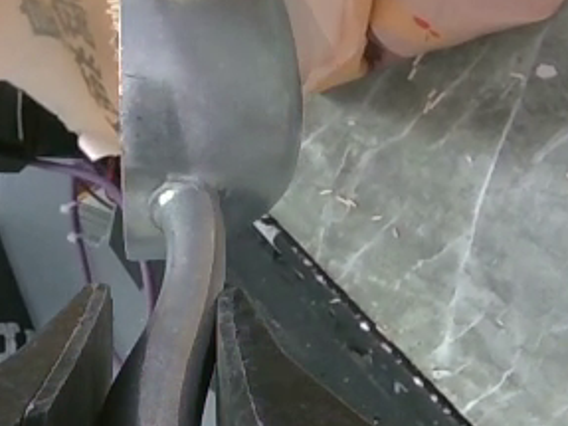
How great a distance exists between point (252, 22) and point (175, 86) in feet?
0.079

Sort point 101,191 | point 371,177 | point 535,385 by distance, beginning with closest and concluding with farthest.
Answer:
point 535,385 → point 371,177 → point 101,191

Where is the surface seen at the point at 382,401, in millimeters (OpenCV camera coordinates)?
(43, 85, 359)

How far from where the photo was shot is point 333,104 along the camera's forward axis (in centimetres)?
38.9

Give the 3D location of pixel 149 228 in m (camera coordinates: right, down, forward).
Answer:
(-0.028, 0.003, 0.159)

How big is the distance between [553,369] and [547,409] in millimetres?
15

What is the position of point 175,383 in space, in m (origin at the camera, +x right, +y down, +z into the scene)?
(-0.017, 0.026, 0.120)

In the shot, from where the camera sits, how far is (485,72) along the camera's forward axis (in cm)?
31.4

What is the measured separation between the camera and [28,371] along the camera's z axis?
0.305 ft

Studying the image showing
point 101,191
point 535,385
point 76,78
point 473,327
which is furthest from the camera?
point 101,191

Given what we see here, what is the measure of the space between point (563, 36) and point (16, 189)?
63.8 centimetres

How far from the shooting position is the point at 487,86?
0.313 m

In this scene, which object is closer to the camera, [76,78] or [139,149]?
[139,149]

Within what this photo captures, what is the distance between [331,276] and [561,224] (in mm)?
129

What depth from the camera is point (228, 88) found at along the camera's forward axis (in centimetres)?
16.1

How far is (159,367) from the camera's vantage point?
4.79 inches

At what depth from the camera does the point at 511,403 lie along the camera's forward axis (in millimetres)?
305

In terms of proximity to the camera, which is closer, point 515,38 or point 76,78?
point 76,78

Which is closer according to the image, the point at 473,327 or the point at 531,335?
the point at 531,335

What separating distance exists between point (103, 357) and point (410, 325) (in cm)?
23.7

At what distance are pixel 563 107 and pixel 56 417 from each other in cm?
24.4

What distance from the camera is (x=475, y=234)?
0.318 meters

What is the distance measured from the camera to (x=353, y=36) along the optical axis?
0.988 ft
